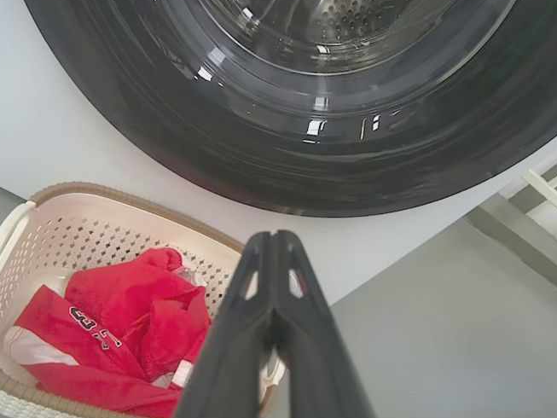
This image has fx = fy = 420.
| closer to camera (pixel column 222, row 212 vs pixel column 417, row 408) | pixel column 222, row 212 |
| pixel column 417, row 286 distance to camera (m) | 0.959 |
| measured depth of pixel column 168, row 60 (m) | 0.342 |
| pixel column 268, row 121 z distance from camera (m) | 0.379 |
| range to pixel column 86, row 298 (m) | 0.435 |
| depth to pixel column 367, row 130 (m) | 0.377 |
